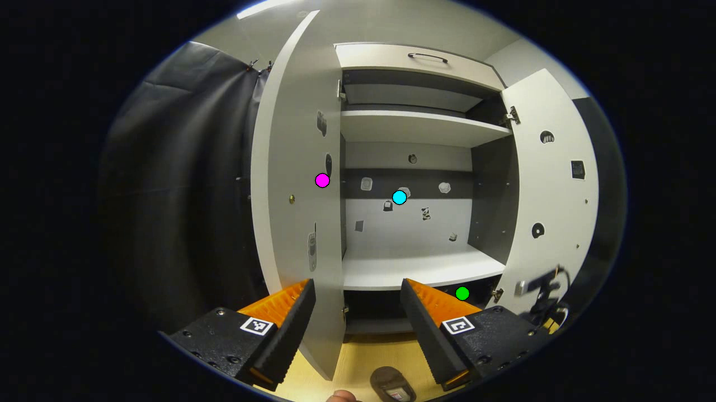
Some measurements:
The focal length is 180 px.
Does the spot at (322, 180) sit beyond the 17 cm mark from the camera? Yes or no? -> Yes
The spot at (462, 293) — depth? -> Around 48.2 cm
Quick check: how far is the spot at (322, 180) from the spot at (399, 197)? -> Around 44.7 cm
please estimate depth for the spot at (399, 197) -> Around 62.1 cm
